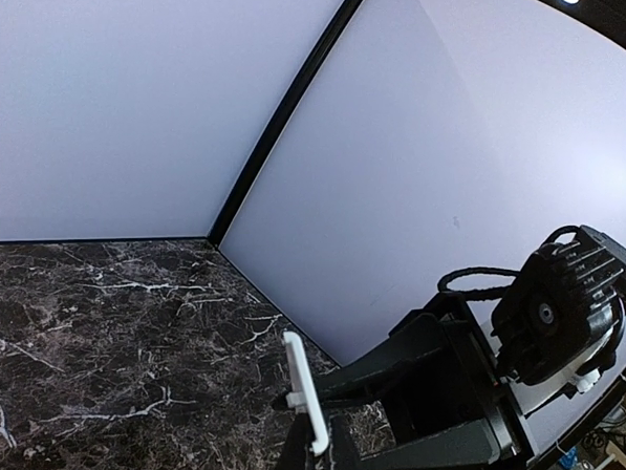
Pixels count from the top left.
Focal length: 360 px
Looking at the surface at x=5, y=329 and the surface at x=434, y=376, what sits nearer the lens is the surface at x=434, y=376.
